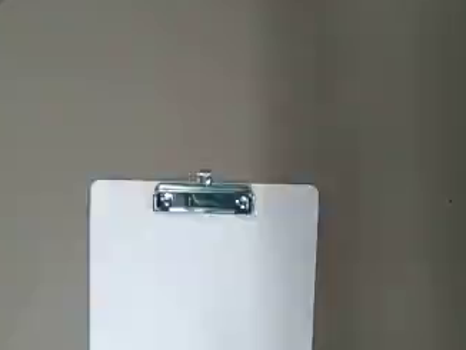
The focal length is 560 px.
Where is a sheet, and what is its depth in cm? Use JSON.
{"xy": [205, 333], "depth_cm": 55.7}
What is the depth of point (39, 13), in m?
0.538
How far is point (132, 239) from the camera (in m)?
0.552
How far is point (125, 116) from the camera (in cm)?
54.3
